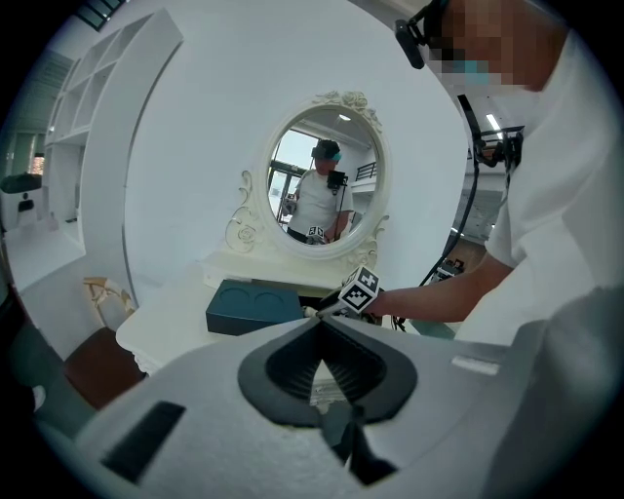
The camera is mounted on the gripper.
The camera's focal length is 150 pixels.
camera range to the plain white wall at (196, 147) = 40.8 centimetres
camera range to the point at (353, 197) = 61.3 centimetres
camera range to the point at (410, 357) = 5.2 centimetres
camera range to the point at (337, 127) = 50.2 centimetres
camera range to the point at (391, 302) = 29.8 centimetres
